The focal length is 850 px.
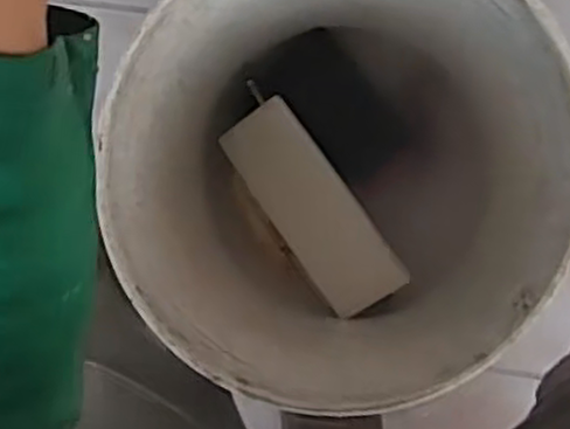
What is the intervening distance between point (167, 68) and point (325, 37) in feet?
0.697

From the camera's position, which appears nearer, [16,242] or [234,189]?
[16,242]

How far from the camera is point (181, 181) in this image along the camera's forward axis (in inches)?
29.25

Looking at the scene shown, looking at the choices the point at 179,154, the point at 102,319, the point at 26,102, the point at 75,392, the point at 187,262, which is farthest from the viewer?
the point at 179,154

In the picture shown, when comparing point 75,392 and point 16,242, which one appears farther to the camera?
point 75,392

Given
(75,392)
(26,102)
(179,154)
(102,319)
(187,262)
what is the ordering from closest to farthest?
(26,102) → (75,392) → (102,319) → (187,262) → (179,154)

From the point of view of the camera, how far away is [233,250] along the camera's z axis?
2.541 ft

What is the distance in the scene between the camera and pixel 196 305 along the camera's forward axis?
0.607 meters

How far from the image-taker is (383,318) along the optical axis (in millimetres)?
766

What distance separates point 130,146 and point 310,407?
21.6 centimetres

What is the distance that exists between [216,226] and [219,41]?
19.2cm

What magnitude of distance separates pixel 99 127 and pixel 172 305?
12.9cm

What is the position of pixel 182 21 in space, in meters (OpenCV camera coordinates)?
(-0.067, -0.127, 0.561)

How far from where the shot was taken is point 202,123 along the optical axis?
755mm

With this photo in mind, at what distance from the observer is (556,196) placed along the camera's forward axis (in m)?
0.569

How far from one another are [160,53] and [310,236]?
251 mm

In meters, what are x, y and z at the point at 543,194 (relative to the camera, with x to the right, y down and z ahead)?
(0.178, -0.014, 0.593)

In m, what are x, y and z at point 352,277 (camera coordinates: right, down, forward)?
(0.059, 0.055, 0.752)

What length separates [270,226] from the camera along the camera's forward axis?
0.785 m

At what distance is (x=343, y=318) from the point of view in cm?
77.1

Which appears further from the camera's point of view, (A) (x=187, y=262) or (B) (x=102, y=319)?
(A) (x=187, y=262)

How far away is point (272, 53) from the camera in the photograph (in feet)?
2.538

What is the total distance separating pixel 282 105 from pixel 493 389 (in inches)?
13.40
